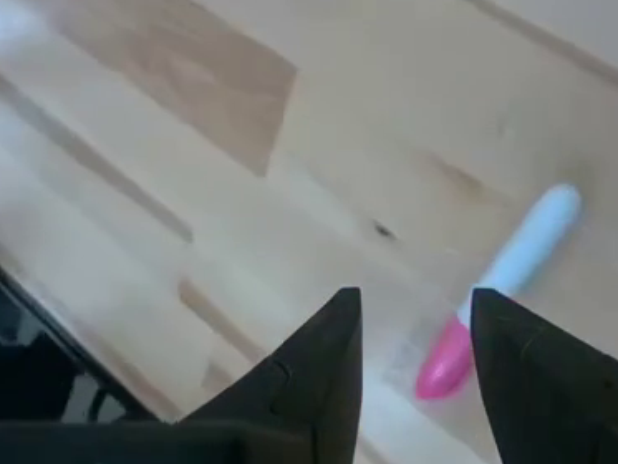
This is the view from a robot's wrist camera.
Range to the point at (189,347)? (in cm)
27.0 centimeters
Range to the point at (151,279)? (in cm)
26.7 centimeters
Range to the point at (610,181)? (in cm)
12.6 centimeters
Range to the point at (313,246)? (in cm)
19.5 centimeters
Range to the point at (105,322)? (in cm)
31.2 centimeters
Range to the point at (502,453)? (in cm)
8.7 centimeters
